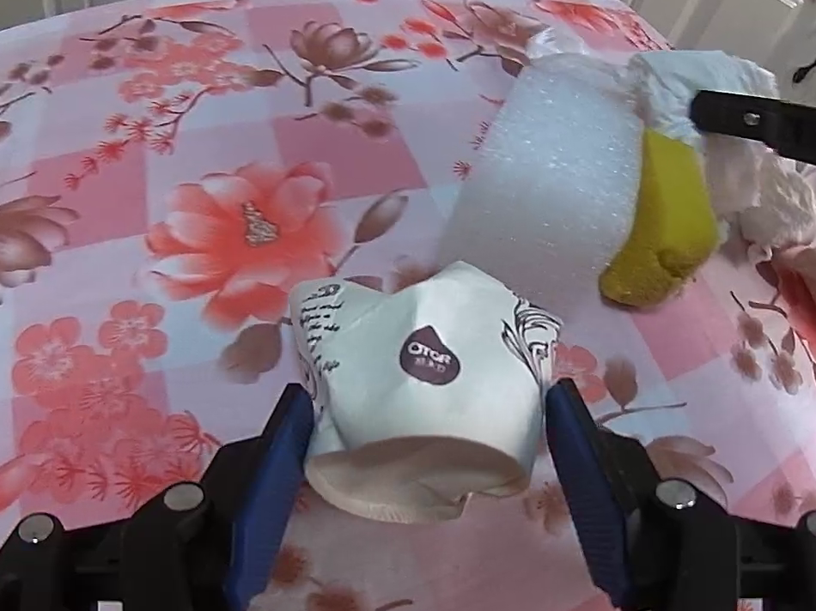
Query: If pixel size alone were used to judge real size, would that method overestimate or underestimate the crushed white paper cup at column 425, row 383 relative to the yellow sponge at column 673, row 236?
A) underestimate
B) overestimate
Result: B
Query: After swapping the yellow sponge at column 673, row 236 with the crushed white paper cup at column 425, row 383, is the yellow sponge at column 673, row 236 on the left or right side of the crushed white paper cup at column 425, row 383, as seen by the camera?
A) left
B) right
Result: A
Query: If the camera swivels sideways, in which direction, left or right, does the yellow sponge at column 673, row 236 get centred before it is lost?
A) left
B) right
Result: B
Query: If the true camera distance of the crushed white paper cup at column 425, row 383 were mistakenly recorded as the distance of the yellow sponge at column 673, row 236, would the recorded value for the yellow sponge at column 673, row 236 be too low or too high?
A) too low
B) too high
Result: A
